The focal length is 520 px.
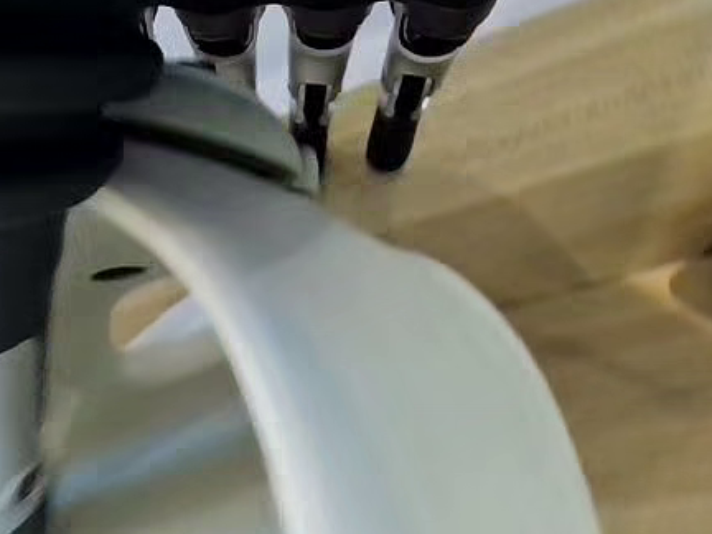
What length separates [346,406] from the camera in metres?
0.068

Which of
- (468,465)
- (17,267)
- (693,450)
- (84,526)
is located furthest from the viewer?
(693,450)

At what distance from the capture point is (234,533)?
0.401 ft

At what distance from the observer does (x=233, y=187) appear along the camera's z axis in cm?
8.3

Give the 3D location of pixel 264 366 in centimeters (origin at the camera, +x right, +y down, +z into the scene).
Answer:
(-1.1, 1.2, 6.2)

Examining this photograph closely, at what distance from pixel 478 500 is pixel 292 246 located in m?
0.045

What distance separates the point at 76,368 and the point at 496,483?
13.7 cm

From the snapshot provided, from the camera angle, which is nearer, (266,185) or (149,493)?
(266,185)

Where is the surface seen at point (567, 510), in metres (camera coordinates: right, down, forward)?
(0.034, 0.040, 0.093)

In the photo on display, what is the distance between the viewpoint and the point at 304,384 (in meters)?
0.064

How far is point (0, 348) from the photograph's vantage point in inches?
2.40

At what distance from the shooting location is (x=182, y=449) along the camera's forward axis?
143 millimetres

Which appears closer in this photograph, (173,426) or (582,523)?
(582,523)

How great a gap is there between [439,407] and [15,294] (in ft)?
0.200

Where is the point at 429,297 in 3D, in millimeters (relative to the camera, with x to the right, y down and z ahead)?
(13, 6, 101)

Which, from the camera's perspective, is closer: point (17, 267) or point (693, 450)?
point (17, 267)

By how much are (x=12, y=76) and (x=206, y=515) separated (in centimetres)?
11.4

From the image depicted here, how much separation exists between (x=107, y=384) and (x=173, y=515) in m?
0.055

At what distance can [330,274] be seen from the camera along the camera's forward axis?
8.2cm

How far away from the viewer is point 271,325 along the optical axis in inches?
2.61

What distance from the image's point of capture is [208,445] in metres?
0.143

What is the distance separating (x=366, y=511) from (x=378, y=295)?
3.6 centimetres

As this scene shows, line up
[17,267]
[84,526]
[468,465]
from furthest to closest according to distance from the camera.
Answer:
[84,526] → [468,465] → [17,267]
